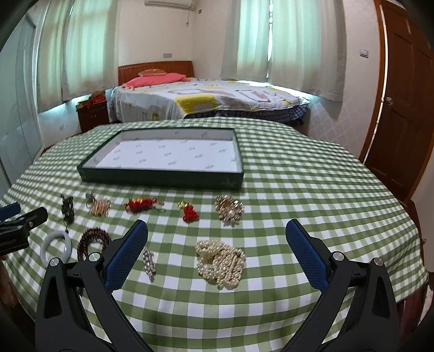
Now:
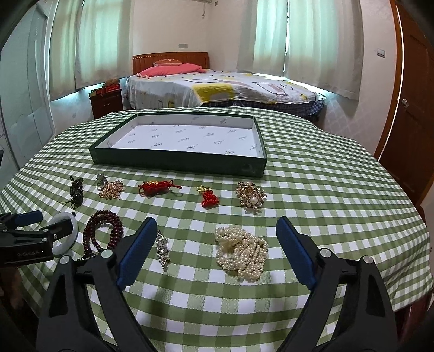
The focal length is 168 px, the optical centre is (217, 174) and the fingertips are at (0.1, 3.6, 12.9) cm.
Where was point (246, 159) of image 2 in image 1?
[223, 174]
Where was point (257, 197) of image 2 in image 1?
[234, 210]
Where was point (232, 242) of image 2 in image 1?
[211, 254]
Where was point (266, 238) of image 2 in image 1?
[243, 249]
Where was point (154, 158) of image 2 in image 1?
[138, 175]
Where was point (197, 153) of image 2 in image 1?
[178, 170]
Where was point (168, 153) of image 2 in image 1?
[150, 171]
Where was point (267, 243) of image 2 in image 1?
[244, 253]
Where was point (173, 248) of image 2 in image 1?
[158, 261]
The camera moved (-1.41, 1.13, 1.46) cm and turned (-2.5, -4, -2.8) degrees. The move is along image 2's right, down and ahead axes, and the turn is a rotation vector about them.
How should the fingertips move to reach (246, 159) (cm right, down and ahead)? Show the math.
Same point in image 1: (223, 174)
Lens distortion: small
Without the rotation = (223, 174) rotated by (2.5, 4, 2.8) degrees = (235, 167)
Disparity in x = 235 - 246 = -11 px
Pixels from centre = 235 - 217 = 18 px
Depth = (focal length * move right - pixels from centre * move ahead) / disparity = (168 * (-1.41) - 18 * 1.46) / (-11) = (-236.88 - 26.28) / (-11) = -263.16 / (-11) = 23.9 cm
Right of the camera = (x - centre x) * depth / focal length = (246 - 217) * 23.9 / 168 = 4.1 cm
Down from the camera = (y - centre y) * depth / focal length = (159 - 174) * 23.9 / 168 = -2.1 cm
Offset = (right, down, depth) - fingertips = (4.1, -2.1, 23.9) - (0.1, 3.6, 12.9) = (4.0, -5.7, 11.0) cm
Would the fingertips close on that exact spot? no
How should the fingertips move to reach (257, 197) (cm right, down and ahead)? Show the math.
Same point in image 1: (234, 210)
Lens distortion: small
Without the rotation = (234, 210) rotated by (2.5, 4, 2.8) degrees = (244, 204)
Disparity in x = 244 - 257 = -13 px
Pixels from centre = 244 - 217 = 27 px
Depth = (focal length * move right - pixels from centre * move ahead) / disparity = (168 * (-1.41) - 27 * 1.46) / (-13) = (-236.88 - 39.42) / (-13) = -276.3 / (-13) = 21.3 cm
Right of the camera ~ 5.2 cm
Down from the camera ~ 2.9 cm
Offset = (right, down, depth) - fingertips = (5.2, 2.9, 21.3) - (0.1, 3.6, 12.9) = (5.1, -0.7, 8.4) cm
Would the fingertips close on that exact spot? no
